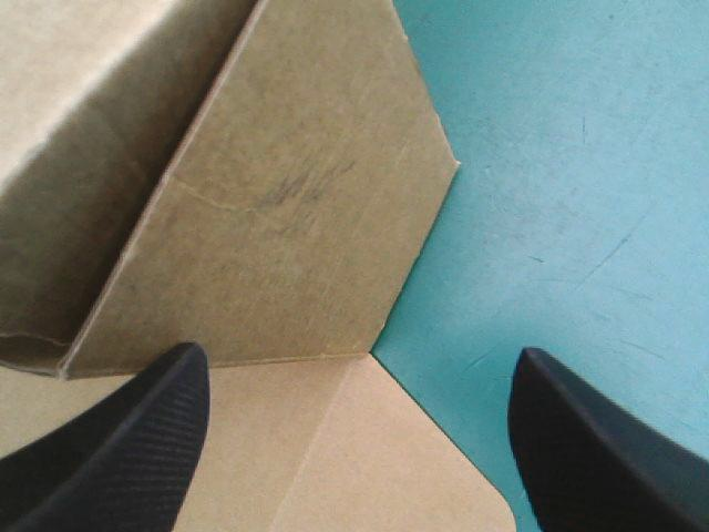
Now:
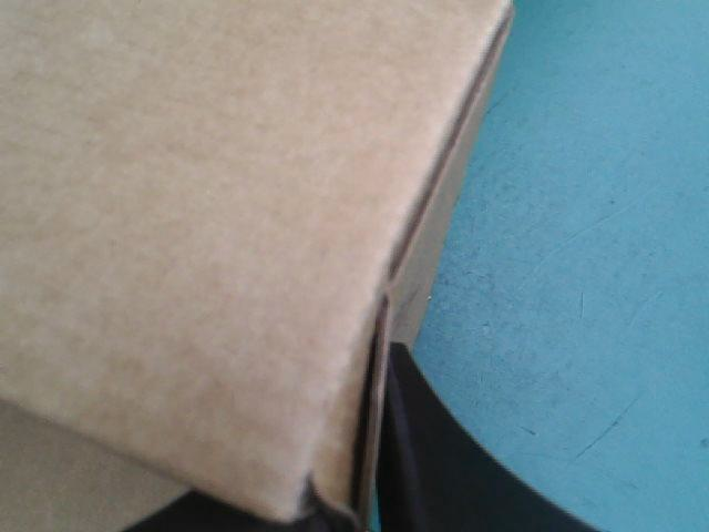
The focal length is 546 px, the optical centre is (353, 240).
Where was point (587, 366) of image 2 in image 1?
[593, 189]
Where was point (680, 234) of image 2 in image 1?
[689, 37]
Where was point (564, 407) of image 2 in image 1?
[571, 232]
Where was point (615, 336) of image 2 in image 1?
[621, 155]
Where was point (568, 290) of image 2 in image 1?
[570, 118]
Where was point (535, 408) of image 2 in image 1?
[542, 237]
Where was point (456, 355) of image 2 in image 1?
[461, 200]
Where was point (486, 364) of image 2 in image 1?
[491, 204]
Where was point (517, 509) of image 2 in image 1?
on the gripper
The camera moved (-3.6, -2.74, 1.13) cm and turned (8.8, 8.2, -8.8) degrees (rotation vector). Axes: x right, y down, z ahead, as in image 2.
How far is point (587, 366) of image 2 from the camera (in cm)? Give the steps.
In image 1: (593, 189)
Lens distortion: small
With the camera's turn undone = (593, 189) rotated by (-8.8, -8.2, 8.8) degrees = (504, 303)
Disparity in x = 504 - 587 = -83 px
Pixels from centre = 504 - 353 = 151 px
Depth = (focal length × move right - pixels from centre × move ahead) / disparity = (546 × (-3.6) - 151 × 1.13) / (-83) = (-1965.6 - 170.63) / (-83) = -2136.23 / (-83) = 25.7 cm
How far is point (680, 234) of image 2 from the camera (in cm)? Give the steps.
In image 1: (689, 37)
Lens distortion: small
With the camera's turn undone = (689, 37) rotated by (-8.8, -8.2, 8.8) degrees = (598, 180)
Disparity in x = 598 - 680 = -82 px
Pixels from centre = 598 - 353 = 245 px
Depth = (focal length × move right - pixels from centre × move ahead) / disparity = (546 × (-3.6) - 245 × 1.13) / (-82) = (-1965.6 - 276.85) / (-82) = -2242.45 / (-82) = 27.3 cm
